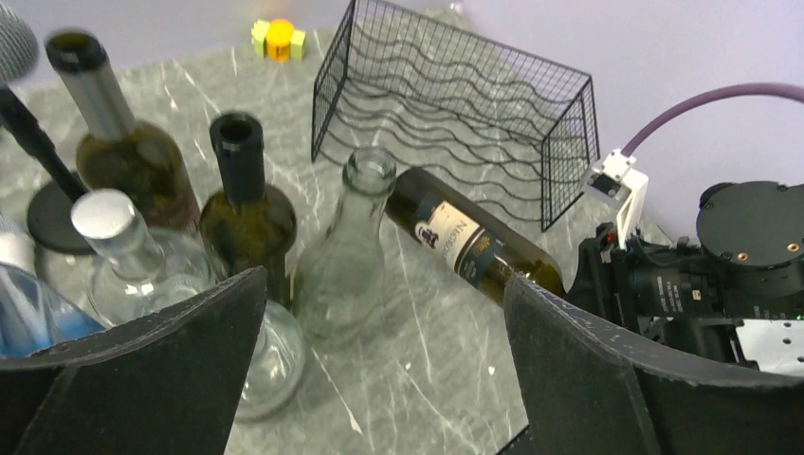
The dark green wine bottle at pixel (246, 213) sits 18.1 centimetres from the gripper's fingertips.
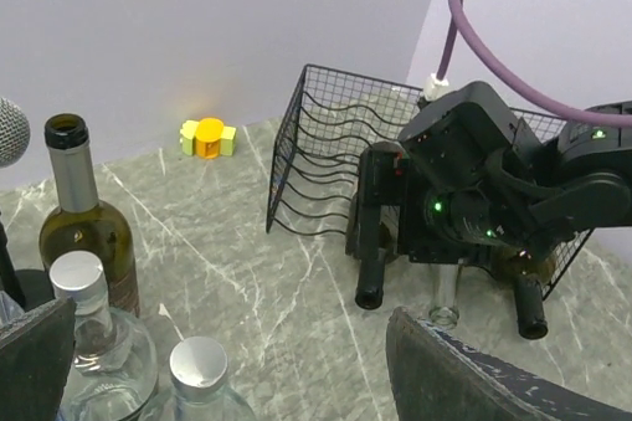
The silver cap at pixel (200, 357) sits 16.1 centimetres from the gripper's fingertips.
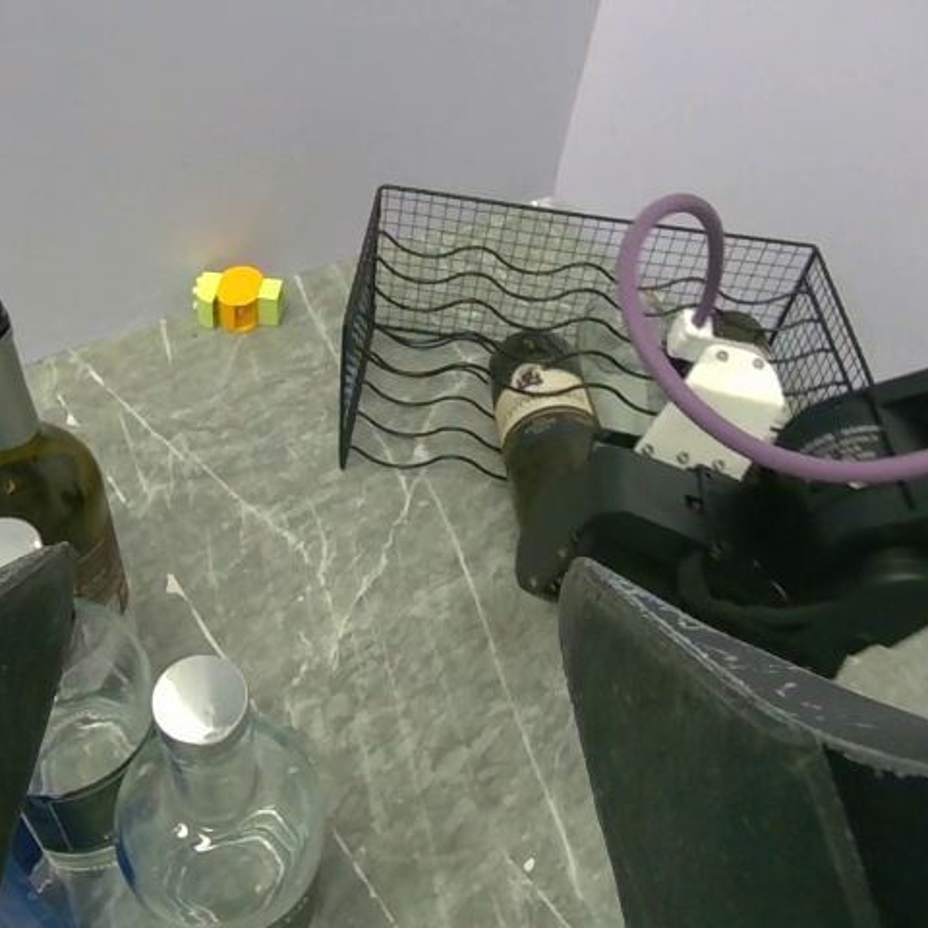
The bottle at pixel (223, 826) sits 22.1 centimetres from the gripper's fingertips.
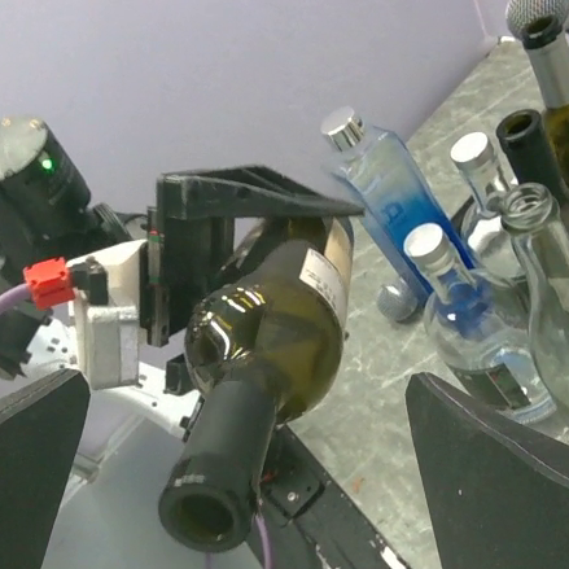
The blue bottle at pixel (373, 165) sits 38.5 centimetres from the gripper's fingertips.
